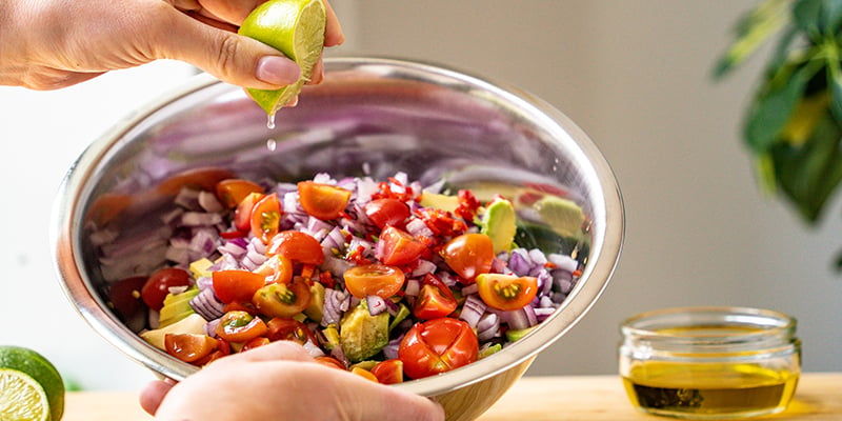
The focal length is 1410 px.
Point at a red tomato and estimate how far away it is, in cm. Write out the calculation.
Location: (437, 347)
Edges: (399, 358), (476, 336)
Span in the image = √((476 - 399)² + (358 - 336)²) = 80 px
True span ≈ 3.4 cm
Distance = focal length × true span / span in the image = 1410 × 3.4 / 80 = 59.9 cm
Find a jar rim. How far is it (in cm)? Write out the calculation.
Location: (708, 323)
Edges: (620, 325), (795, 323)
Span in the image = √((795 - 620)² + (325 - 323)²) = 175 px
True span ≈ 8.8 cm
Distance = focal length × true span / span in the image = 1410 × 8.8 / 175 = 70.9 cm
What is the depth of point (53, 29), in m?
0.601
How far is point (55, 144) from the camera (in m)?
1.006
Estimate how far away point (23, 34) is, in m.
0.606
